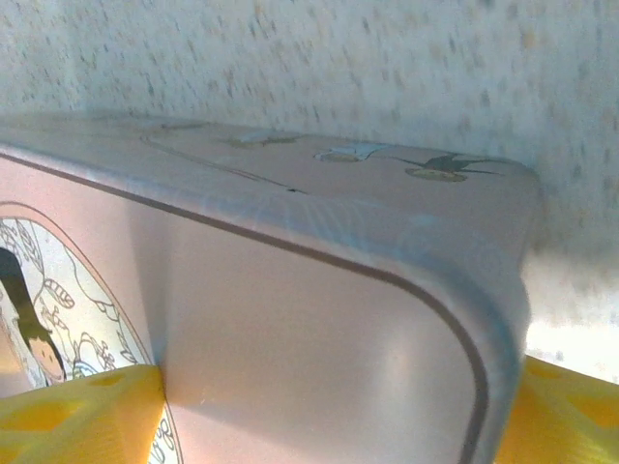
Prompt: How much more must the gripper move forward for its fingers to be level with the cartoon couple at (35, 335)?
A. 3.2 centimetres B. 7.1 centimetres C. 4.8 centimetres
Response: A

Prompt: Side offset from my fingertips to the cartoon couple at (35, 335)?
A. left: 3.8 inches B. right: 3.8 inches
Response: A

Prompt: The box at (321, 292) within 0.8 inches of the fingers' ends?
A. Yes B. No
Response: B

